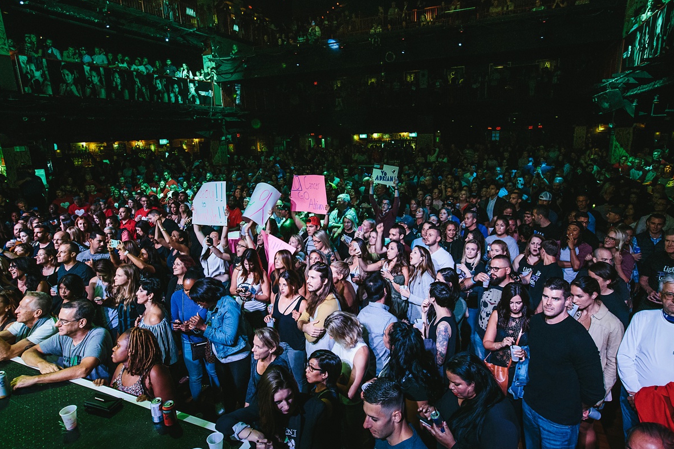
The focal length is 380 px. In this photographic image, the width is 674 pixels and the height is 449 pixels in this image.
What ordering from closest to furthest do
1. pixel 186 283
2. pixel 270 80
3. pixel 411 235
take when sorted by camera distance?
pixel 186 283
pixel 411 235
pixel 270 80

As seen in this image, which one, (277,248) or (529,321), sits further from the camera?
(277,248)

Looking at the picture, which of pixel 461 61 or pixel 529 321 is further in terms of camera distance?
pixel 461 61

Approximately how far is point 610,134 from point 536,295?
15496 mm

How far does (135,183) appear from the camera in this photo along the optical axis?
1470 centimetres

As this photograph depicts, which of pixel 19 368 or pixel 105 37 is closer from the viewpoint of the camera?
pixel 19 368

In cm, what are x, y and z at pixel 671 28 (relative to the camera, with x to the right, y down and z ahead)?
(641, -376, 730)

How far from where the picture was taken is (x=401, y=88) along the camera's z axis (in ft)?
65.3

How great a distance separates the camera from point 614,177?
8617 mm

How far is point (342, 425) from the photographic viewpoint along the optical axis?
322 cm

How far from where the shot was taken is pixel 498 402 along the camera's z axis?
239cm

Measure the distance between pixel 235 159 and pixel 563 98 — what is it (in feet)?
56.2

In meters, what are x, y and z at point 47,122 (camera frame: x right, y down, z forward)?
(-10.43, -3.69, 13.73)

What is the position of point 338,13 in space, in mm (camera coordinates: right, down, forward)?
(94, -13720, 24799)

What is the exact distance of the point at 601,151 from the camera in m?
16.2

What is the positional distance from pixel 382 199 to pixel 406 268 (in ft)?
12.9

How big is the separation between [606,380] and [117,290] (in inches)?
196

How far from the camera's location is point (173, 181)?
12.2 metres

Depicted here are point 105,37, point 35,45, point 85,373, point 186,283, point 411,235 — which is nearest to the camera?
point 85,373

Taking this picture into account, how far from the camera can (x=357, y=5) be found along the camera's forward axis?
24846mm

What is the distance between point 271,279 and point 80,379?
2.28m

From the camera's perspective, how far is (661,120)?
11.7m

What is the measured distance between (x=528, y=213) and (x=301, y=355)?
15.8 feet
